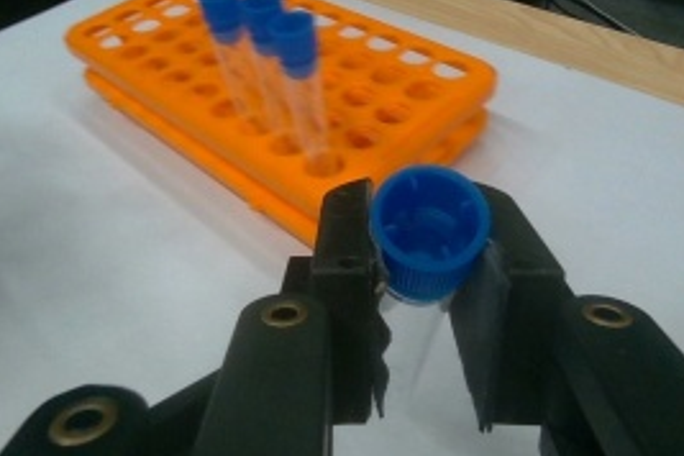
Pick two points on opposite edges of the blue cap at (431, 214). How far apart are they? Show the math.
Physical size ≈ 2.1 cm
Endpoints: (431, 167), (431, 301)
Size in pixels = 301 - 167 = 134 px
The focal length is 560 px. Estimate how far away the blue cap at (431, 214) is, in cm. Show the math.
Depth = focal length × physical size / size in pixels = 560 × 2.1 / 134 = 8.8 cm
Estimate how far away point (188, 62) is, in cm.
30.3
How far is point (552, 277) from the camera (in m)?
0.074
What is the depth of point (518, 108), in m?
0.330
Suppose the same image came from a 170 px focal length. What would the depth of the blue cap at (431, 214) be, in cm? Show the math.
Depth = focal length × physical size / size in pixels = 170 × 2.1 / 134 = 2.7 cm
